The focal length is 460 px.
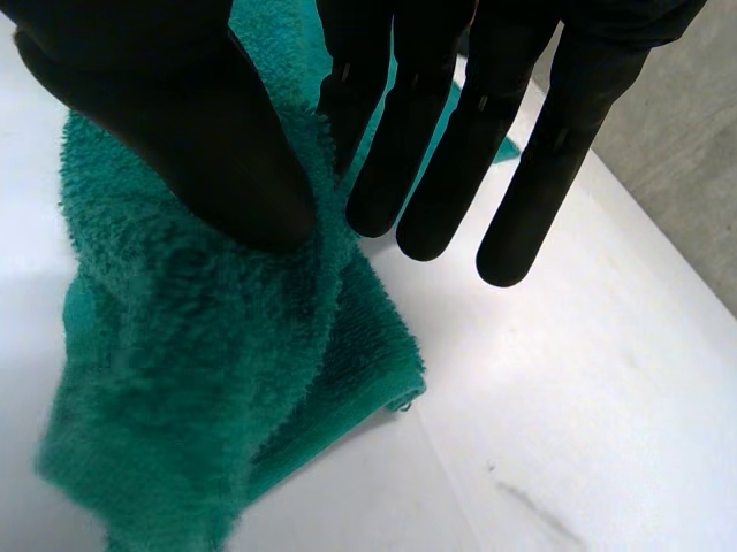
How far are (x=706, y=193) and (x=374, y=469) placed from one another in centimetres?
59.3

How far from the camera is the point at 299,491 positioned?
0.13m

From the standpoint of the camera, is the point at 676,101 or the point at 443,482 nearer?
the point at 443,482

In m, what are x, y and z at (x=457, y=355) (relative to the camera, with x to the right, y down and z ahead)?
(0.041, 0.037, 0.201)

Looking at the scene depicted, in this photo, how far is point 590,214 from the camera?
0.43 meters

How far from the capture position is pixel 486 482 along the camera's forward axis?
168mm

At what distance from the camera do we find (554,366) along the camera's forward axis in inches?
9.31

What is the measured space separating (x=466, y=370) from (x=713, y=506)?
0.17 meters

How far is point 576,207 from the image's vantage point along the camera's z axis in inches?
16.45

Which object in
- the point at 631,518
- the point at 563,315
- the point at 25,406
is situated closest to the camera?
the point at 25,406

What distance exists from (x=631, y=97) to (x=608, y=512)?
589mm

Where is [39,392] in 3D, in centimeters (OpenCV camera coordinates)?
(-8.8, 3.3, 12.1)

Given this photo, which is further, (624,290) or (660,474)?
(624,290)

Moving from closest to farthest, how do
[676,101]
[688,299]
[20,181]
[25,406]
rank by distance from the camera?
1. [25,406]
2. [20,181]
3. [688,299]
4. [676,101]

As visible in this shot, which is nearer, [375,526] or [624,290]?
[375,526]

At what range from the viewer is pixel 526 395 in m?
0.21

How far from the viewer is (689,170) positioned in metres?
0.56

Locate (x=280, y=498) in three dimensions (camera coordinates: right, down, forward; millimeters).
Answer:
(-24, 64, 127)

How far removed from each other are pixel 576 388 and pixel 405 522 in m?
0.14

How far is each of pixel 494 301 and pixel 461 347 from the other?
49 mm

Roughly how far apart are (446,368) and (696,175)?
542 millimetres

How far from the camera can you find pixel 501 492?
0.17 meters

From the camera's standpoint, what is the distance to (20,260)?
136 millimetres
